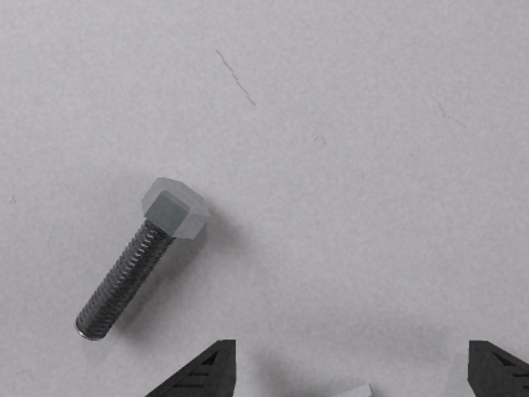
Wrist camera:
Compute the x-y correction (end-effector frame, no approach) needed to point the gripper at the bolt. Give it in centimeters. 4.5 centimeters to the left and 2.5 centimeters up
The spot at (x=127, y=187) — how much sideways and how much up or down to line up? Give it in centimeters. 5.2 centimeters to the left and 3.7 centimeters up
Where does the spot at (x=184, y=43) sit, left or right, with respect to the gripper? left
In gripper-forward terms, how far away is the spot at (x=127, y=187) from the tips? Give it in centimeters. 0.9 centimeters
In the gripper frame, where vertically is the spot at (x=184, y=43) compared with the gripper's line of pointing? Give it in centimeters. 7.0 centimeters up
